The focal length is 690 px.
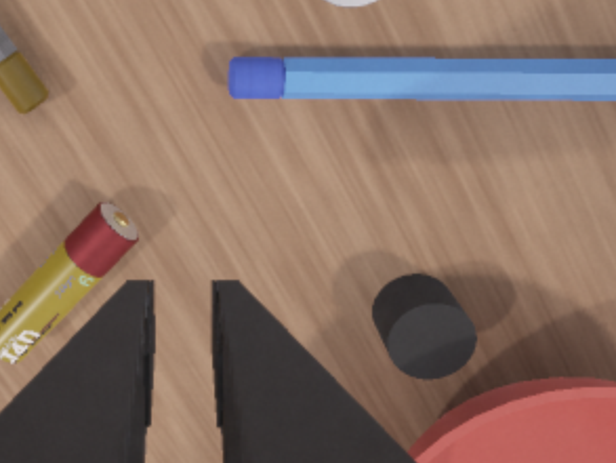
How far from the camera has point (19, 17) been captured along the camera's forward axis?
0.508 feet

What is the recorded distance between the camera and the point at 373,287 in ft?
0.667

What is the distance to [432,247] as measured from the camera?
201 millimetres

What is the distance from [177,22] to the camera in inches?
6.40

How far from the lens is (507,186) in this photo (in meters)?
0.197

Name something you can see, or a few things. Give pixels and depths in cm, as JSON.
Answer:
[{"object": "pencil", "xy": [493, 78], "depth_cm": 17.3}, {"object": "cap", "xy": [423, 327], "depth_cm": 19.2}, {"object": "battery", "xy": [59, 283], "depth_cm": 17.2}]

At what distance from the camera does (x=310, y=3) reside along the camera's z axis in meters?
0.167

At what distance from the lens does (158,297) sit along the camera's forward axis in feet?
0.637
